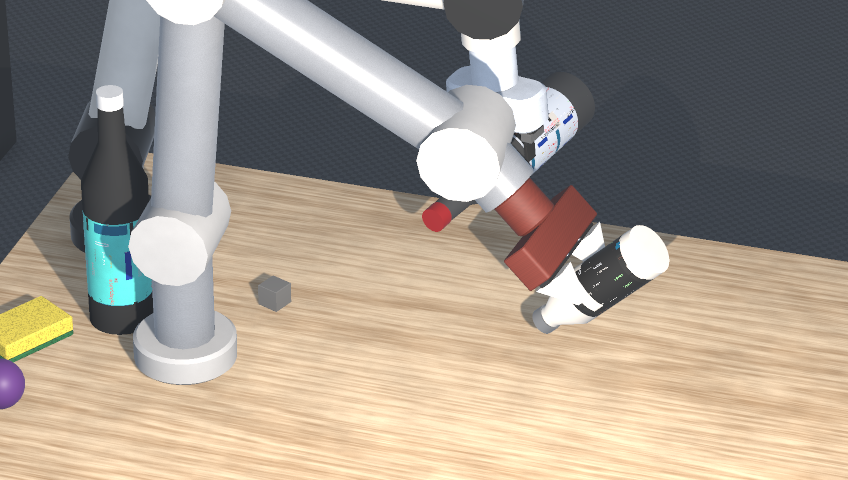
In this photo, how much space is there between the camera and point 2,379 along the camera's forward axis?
9.226 feet

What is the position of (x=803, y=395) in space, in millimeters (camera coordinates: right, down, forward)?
(429, 176, 2892)

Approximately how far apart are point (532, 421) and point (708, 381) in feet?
0.719

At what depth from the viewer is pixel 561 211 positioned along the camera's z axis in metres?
2.770

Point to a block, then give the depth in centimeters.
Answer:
[274, 293], 300.7 centimeters

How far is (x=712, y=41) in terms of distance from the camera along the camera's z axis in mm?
5670

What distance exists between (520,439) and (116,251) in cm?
51.1

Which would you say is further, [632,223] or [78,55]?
[78,55]

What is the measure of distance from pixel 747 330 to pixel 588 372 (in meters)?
0.212

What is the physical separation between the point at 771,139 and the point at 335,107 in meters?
0.913

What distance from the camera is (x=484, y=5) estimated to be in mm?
2883

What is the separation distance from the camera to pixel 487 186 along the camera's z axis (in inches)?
106.92

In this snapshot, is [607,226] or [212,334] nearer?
[212,334]

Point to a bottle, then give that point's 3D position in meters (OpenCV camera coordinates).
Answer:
(608, 278), at (0.197, 0.041, 2.725)

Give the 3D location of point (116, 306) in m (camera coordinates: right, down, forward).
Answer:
(-0.355, 0.077, 2.954)

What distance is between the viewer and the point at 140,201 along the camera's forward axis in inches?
114.10

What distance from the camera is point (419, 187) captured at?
16.781 feet

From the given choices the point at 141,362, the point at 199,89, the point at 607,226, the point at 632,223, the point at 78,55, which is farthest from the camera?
the point at 78,55

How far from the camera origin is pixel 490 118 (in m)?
2.721
